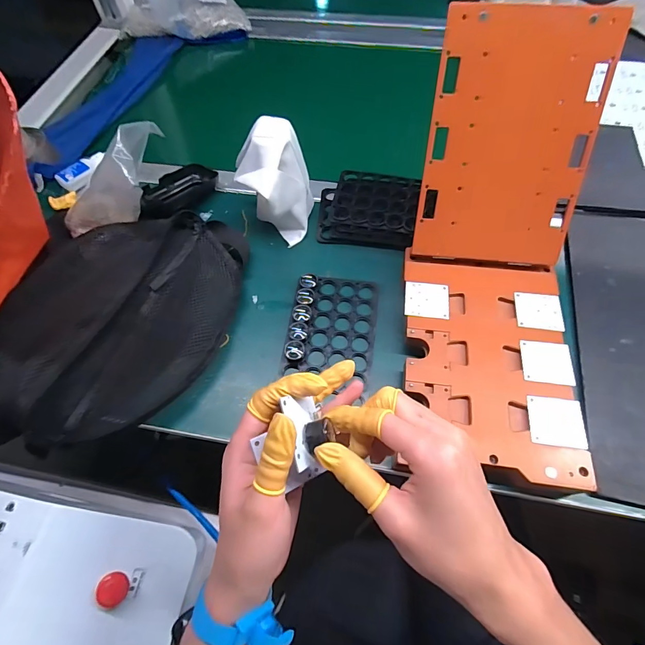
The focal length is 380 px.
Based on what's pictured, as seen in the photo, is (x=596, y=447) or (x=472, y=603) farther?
(x=596, y=447)

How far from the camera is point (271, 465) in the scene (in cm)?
22.6

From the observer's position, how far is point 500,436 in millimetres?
347

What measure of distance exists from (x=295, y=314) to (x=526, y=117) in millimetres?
311

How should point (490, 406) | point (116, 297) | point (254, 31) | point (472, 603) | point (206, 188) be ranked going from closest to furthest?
point (472, 603)
point (490, 406)
point (116, 297)
point (206, 188)
point (254, 31)

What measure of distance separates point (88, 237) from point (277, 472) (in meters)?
0.385

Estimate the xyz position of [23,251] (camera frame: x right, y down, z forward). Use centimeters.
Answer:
(-33.9, -8.1, 42.7)

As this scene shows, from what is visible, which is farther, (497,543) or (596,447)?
(596,447)

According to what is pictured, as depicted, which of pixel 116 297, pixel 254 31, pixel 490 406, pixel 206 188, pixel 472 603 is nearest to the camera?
pixel 472 603

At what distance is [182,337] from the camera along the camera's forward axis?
0.421 meters

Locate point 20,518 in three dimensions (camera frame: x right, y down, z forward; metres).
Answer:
(-0.296, 0.192, 0.369)

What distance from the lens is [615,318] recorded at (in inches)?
16.99

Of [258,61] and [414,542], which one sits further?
[258,61]

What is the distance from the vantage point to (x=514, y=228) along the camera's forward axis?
16.18 inches

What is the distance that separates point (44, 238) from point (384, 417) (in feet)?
1.535

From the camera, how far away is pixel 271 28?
0.776 meters

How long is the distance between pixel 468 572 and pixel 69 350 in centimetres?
41.2

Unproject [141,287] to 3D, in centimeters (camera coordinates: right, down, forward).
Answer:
(-21.1, -4.1, 43.8)

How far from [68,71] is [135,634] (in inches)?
36.88

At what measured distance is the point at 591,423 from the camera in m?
0.373

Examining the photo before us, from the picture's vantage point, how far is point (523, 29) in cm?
34.5

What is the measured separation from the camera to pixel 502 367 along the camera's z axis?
0.377 meters

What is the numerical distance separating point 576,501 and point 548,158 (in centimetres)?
33.4
